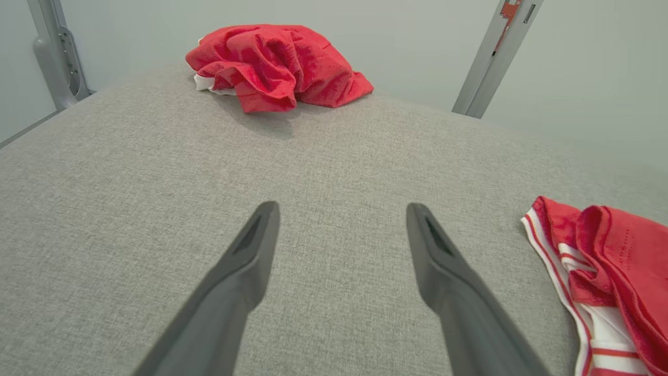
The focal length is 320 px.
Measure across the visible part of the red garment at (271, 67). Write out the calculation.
Physical size ≈ 16.8 cm
Edges: (195, 70), (350, 65)
Apparent size = √((350 - 195)² + (70 - 65)²) = 155 px
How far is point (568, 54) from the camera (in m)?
0.640
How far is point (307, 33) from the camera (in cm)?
36.5
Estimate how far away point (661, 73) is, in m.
0.628
